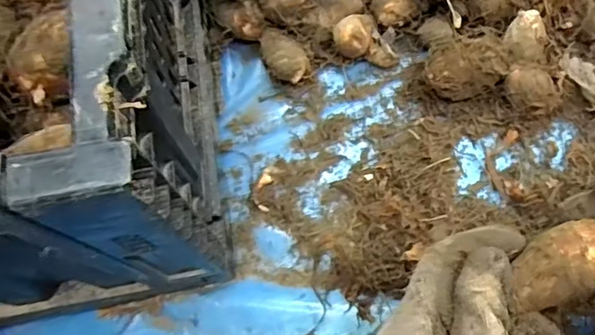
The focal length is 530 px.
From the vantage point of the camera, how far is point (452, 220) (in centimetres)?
34.3

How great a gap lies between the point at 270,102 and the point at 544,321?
24.7cm

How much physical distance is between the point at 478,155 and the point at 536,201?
0.054 meters

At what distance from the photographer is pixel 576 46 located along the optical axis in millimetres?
360

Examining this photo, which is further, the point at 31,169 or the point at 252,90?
the point at 252,90

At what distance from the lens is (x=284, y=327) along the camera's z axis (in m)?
0.360

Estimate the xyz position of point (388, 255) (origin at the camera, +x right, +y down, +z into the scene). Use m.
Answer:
(0.063, 0.059, 0.353)

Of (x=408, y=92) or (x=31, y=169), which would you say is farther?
(x=408, y=92)

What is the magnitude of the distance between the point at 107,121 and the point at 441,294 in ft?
0.518

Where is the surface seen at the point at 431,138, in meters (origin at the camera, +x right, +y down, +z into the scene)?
(0.099, -0.022, 0.372)

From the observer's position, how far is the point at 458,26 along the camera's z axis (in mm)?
376

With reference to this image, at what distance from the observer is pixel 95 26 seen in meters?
0.182

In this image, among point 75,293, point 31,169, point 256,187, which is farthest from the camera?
point 256,187

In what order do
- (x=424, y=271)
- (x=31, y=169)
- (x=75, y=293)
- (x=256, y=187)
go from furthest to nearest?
1. (x=256, y=187)
2. (x=75, y=293)
3. (x=424, y=271)
4. (x=31, y=169)

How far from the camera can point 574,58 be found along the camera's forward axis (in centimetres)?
35.9

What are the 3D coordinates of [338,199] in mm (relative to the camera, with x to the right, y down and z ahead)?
(32, 22, 380)

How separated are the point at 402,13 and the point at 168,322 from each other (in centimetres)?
26.9

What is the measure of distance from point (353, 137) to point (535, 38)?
153 mm

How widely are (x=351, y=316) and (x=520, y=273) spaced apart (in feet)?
0.455

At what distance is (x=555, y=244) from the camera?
9.36 inches

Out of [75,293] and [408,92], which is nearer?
[75,293]

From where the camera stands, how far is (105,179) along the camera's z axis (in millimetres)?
166

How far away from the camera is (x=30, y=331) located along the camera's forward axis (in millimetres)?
376
